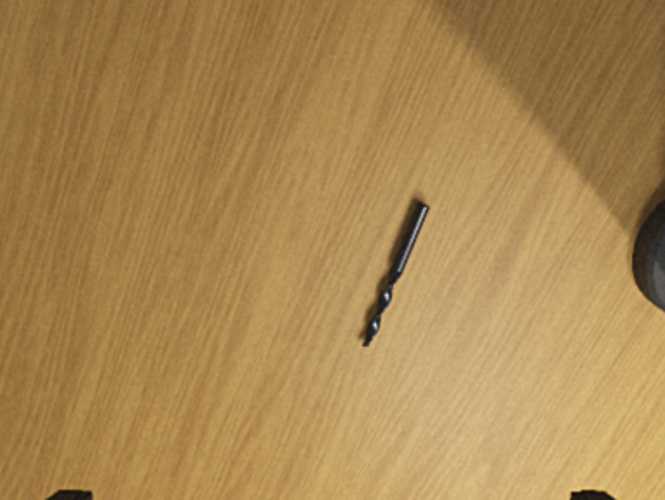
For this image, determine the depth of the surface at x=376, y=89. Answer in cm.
35.4 centimetres

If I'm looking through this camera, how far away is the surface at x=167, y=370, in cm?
39.7 centimetres

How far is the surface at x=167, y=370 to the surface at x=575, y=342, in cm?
27.1 centimetres

